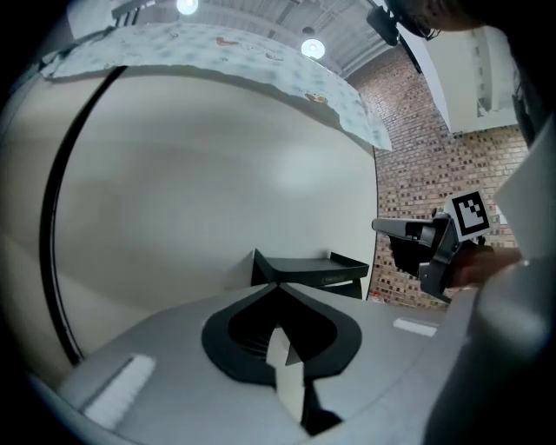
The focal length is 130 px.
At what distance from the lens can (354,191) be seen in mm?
344

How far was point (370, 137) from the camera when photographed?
1.211 feet

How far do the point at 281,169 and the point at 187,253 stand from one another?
227 mm

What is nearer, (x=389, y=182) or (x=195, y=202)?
(x=195, y=202)

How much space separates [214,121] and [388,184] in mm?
2363

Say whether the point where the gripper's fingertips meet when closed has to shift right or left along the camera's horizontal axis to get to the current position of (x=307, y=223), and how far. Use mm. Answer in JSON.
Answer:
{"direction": "right", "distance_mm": 54}

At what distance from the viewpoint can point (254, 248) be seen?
0.226 metres

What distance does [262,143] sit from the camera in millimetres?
238

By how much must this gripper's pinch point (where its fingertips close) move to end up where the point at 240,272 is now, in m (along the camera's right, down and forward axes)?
(-0.074, 0.036, 0.103)

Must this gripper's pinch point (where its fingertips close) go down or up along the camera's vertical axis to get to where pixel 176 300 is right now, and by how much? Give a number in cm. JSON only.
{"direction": "down", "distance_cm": 8.0}

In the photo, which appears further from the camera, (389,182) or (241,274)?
(389,182)

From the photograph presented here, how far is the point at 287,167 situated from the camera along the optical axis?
0.258 m

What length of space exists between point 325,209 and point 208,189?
244 millimetres

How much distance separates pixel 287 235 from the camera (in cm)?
25.2

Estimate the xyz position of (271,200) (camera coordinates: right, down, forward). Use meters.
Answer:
(-0.013, -0.039, 0.242)

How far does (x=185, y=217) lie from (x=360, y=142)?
0.559 meters

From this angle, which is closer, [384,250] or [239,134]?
[239,134]

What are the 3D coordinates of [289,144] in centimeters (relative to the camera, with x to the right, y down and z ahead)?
(2.4, -16.8, 26.2)

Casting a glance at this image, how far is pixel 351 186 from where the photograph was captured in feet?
1.109

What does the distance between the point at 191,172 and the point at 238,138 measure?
10.7 centimetres

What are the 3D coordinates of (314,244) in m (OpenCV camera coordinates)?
(0.079, 0.052, 0.278)

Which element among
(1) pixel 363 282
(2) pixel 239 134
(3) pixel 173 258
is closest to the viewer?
(3) pixel 173 258

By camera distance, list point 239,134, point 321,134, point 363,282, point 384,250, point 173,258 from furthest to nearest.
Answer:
1. point 384,250
2. point 363,282
3. point 321,134
4. point 239,134
5. point 173,258

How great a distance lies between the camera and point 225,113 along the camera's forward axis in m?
0.207

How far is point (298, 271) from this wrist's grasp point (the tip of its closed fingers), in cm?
3.4

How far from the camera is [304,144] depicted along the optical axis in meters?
0.279

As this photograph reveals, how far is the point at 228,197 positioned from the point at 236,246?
83mm
